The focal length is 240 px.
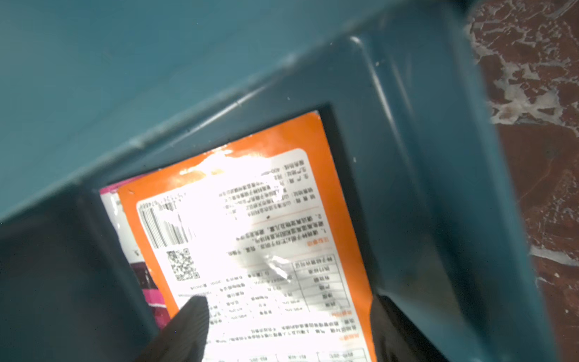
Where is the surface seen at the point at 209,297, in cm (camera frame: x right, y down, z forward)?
(-3.9, 5.3, 11.9)

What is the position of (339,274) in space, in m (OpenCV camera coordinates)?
(0.021, 0.037, 0.104)

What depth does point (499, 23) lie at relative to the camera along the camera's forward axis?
196mm

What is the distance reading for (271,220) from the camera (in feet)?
0.342

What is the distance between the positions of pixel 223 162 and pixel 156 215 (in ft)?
0.152

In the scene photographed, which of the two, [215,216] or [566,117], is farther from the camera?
[566,117]

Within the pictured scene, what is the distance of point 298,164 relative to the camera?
0.320 feet

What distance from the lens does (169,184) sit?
0.371 ft

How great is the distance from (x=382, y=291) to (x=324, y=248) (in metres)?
0.039

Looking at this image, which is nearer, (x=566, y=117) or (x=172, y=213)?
(x=172, y=213)

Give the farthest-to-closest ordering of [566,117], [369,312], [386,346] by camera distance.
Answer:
[566,117] → [369,312] → [386,346]

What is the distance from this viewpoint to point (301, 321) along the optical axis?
4.42 inches

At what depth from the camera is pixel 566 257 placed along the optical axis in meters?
0.198

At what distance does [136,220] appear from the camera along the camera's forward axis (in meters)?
0.123

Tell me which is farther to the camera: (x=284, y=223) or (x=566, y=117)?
(x=566, y=117)

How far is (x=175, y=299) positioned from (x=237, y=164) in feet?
0.252

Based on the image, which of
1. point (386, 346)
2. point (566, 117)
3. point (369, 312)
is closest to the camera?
point (386, 346)

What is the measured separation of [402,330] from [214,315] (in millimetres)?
88

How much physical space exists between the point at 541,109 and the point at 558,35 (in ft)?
0.176

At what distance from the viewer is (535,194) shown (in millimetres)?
200

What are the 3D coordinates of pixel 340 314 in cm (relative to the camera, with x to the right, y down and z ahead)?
(2.2, 5.5, 10.8)

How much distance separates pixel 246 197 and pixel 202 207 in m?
0.023

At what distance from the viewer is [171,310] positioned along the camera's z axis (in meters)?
0.128
